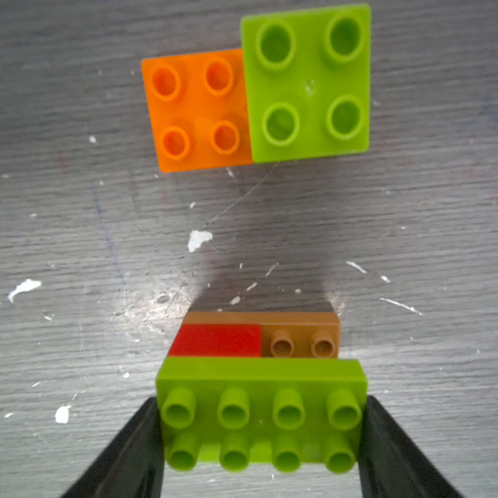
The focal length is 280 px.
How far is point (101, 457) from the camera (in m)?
0.07
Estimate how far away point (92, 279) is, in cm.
11.2
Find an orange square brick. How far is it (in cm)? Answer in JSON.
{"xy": [196, 94], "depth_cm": 8.4}
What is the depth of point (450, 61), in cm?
9.2
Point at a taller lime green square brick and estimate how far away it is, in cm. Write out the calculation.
Pixel: (306, 50)
Edges: (246, 89), (370, 77)
Size in pixels = sqrt((370 - 246)^2 + (89 - 77)^2) = 125 px
Actual size: about 2.9 cm
Depth = focal length * actual size / size in pixels = 280 * 2.9 / 125 = 6.5 cm
